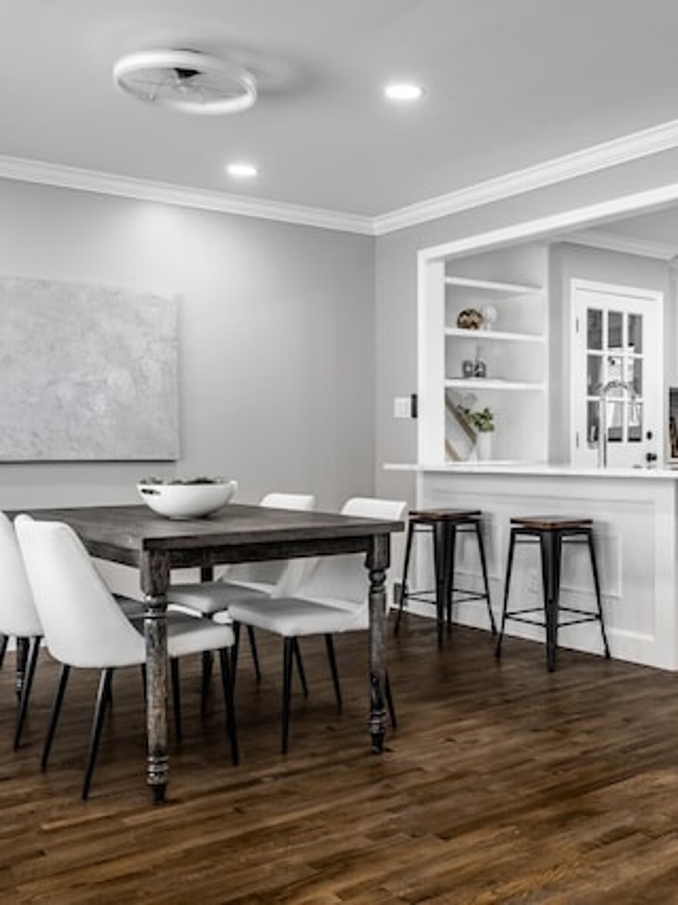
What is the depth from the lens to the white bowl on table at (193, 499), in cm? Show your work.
Edge pixels: (139, 496), (236, 492)
Physical span across the view ≈ 35.3 cm
Span in the image = √((236 − 139)² + (496 − 492)²) = 97 px
Focal length ≈ 990 px
Distance from the camera = focal length × physical span ÷ span in the image = 990 × 35.3 ÷ 97 = 360.3 cm
